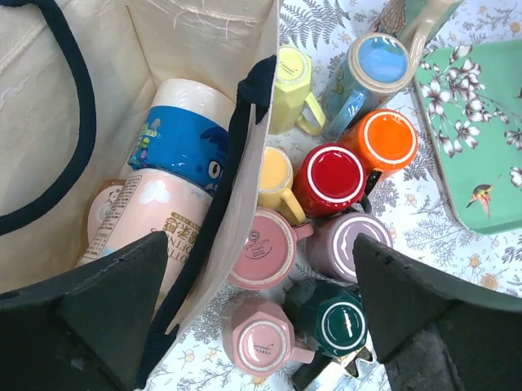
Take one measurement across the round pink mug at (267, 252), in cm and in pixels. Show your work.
Actual size ≈ 7.9 cm
Edge pixels: (252, 290), (283, 217)
Size in the image = √((283 − 252)² + (290 − 217)²) = 79 px
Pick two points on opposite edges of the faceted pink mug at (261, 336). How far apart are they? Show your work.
Actual size ≈ 6.8 cm
Edge pixels: (231, 359), (287, 318)
Size in the image = √((287 − 231)² + (359 − 318)²) = 69 px
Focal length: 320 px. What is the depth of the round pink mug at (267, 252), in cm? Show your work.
Distance = focal length × actual size / size in the image = 320 × 7.9 / 79 = 32.0 cm
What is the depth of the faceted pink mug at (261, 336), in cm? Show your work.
Distance = focal length × actual size / size in the image = 320 × 6.8 / 69 = 31.5 cm
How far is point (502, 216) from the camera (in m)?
0.489
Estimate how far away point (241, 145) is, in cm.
26.4
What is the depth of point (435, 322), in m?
0.077
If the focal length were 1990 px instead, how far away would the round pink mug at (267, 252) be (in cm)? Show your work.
Distance = focal length × actual size / size in the image = 1990 × 7.9 / 79 = 199.0 cm
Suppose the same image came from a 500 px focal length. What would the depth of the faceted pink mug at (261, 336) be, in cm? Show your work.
Distance = focal length × actual size / size in the image = 500 × 6.8 / 69 = 49.3 cm
